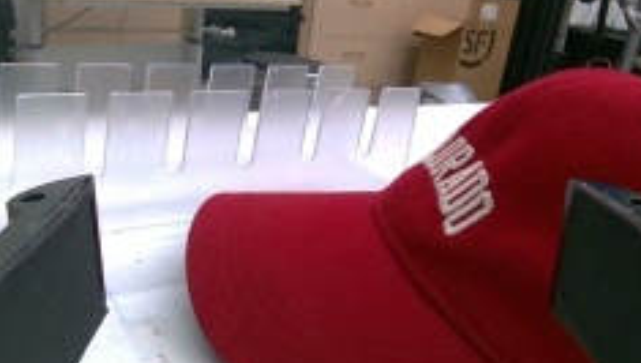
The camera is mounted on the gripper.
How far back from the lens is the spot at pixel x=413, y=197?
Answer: 213 mm
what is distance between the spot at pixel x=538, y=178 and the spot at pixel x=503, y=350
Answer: 55 mm
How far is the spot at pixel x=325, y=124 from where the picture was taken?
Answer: 326 mm
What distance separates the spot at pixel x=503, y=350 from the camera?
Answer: 188 mm
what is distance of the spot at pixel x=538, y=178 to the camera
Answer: 192 mm
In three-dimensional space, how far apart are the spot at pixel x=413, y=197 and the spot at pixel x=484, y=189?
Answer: 25 mm
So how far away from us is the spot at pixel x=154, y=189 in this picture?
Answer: 286 mm
